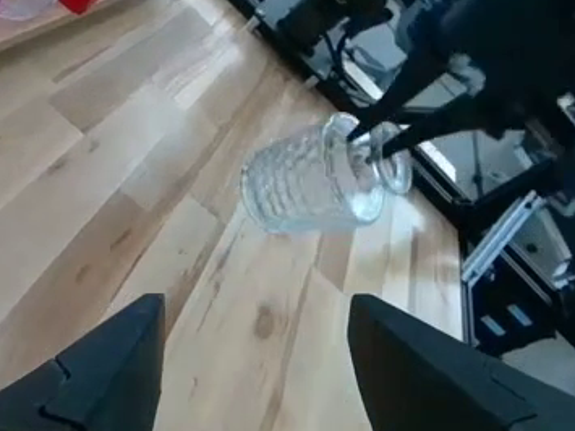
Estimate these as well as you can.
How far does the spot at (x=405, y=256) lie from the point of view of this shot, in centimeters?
About 64.1 cm.
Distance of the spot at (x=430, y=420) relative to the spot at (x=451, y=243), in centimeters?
70.9 cm or so.
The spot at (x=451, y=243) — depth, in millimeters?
Close to 757 mm.
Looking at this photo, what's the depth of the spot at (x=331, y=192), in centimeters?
Its depth is about 32.1 cm.
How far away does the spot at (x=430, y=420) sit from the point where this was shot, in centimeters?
Looks like 7.8 cm.
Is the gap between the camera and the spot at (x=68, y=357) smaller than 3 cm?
nope
